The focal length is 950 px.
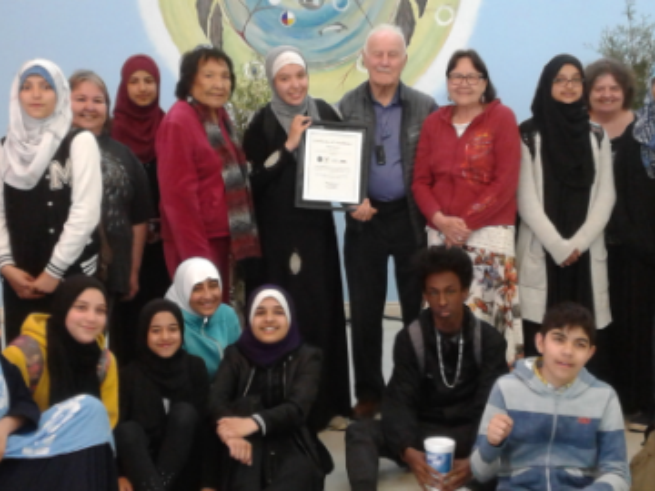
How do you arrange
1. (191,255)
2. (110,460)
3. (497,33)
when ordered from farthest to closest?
1. (497,33)
2. (191,255)
3. (110,460)

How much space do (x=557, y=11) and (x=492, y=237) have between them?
11.4ft

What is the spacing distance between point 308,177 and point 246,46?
3.00 meters

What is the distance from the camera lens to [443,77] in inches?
266

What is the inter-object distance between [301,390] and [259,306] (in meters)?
0.33

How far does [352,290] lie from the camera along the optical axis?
413cm

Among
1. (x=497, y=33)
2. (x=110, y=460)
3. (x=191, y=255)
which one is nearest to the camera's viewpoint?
(x=110, y=460)

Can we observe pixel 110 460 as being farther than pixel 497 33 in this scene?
No

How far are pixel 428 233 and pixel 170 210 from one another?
3.49 ft

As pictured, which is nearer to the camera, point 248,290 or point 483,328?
point 483,328

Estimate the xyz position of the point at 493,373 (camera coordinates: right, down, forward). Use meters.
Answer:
(0.60, 0.46, 3.41)

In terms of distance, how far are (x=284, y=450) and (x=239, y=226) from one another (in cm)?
103

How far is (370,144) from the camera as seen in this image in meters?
4.02

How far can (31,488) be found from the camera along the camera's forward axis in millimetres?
2820

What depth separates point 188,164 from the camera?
12.6ft

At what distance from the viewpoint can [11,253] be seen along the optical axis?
3555 mm

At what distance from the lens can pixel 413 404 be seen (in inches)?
137

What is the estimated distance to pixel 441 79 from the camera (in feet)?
22.2

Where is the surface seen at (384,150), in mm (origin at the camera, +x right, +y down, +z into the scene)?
(247, -411, 4087)

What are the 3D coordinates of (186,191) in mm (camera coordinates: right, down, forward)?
(-562, -214, 3826)

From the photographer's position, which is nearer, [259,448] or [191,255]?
[259,448]

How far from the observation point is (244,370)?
133 inches

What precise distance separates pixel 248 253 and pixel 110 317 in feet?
1.98
